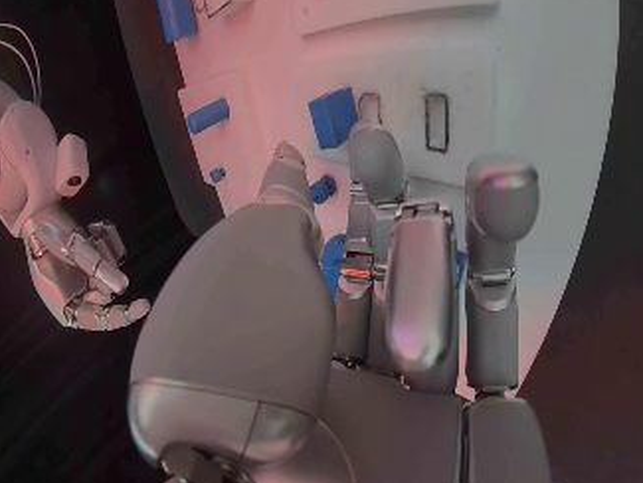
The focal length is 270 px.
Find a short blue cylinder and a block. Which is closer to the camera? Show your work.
Short blue cylinder: at (216, 111), depth: about 21.7 cm
Block: at (333, 115), depth: about 13.7 cm
Compare the depths: 13.7 < 21.7
Answer: block
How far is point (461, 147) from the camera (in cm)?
11.5
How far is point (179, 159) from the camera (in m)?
0.45
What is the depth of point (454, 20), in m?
0.10
